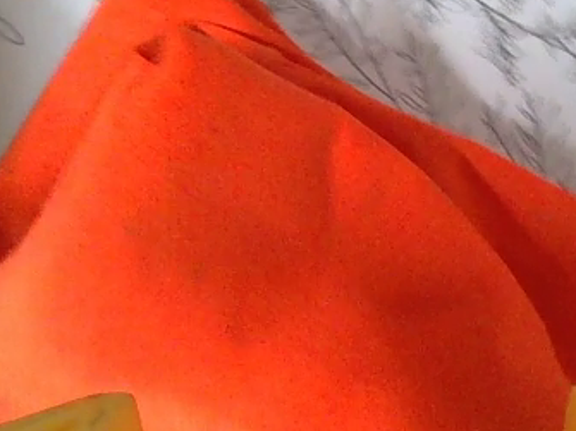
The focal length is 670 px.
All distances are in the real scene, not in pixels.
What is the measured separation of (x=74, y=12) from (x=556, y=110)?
0.13 meters

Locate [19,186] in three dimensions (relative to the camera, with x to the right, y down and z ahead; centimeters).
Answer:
(-6.5, -0.7, 16.9)

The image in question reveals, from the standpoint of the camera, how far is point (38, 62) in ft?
0.57

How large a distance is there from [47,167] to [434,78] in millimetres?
100

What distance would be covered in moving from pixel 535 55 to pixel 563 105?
0.01 m

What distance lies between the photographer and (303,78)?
164mm

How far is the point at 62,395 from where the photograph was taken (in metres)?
0.14

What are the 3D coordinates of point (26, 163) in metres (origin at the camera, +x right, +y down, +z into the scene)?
(-0.063, -0.013, 0.169)

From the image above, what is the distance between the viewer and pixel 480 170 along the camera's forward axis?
0.521 ft

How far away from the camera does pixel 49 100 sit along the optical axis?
16.8 cm

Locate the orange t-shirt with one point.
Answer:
[308,253]

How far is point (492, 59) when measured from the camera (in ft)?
0.57

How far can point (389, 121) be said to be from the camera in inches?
6.46

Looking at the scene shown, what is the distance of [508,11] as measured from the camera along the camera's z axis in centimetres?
17.4

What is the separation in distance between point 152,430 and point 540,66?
0.13 metres
